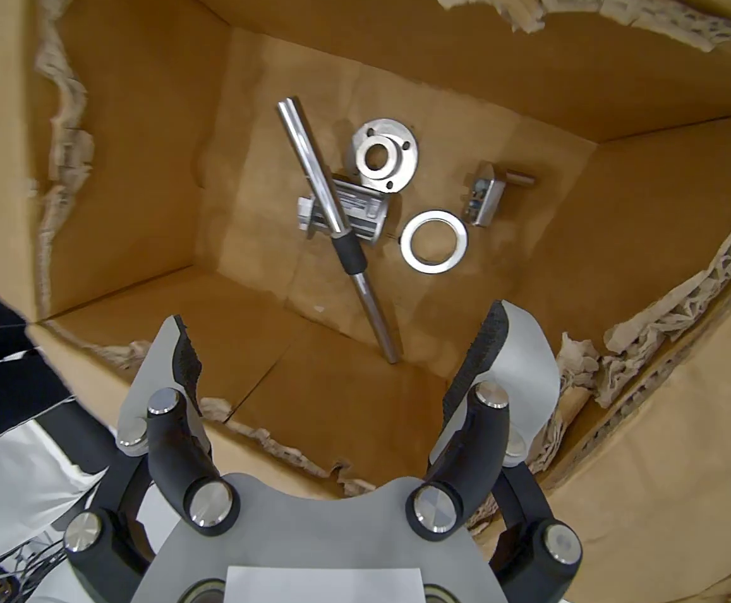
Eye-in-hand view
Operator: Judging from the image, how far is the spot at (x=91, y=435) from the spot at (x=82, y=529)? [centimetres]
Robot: roughly 111 cm
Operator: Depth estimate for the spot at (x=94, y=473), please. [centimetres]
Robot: roughly 80 cm
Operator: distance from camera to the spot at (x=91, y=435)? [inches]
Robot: roughly 32 in
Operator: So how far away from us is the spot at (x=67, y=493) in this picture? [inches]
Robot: roughly 30 in
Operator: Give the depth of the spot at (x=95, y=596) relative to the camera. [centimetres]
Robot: roughly 6 cm
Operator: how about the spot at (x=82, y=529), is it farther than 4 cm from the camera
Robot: yes
